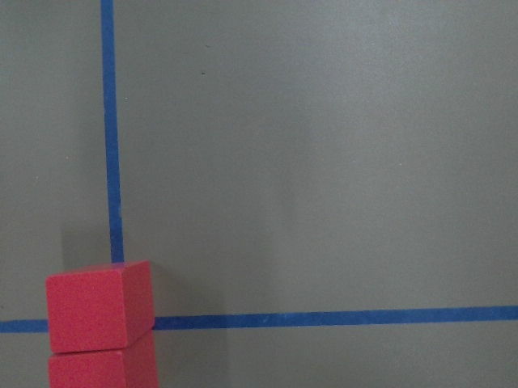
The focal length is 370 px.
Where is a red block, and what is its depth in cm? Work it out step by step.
Pixel: (99, 305)
Edge pixels: (49, 312), (152, 303)
Apparent size = √((152 − 49)² + (312 − 303)²) = 103 px
True size ≈ 6.7 cm
Distance from the camera = focal length × true size ÷ apparent size = 370 × 6.7 ÷ 103 = 24.1 cm
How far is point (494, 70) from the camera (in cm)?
26.8
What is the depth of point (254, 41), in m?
0.28
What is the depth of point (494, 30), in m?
0.27
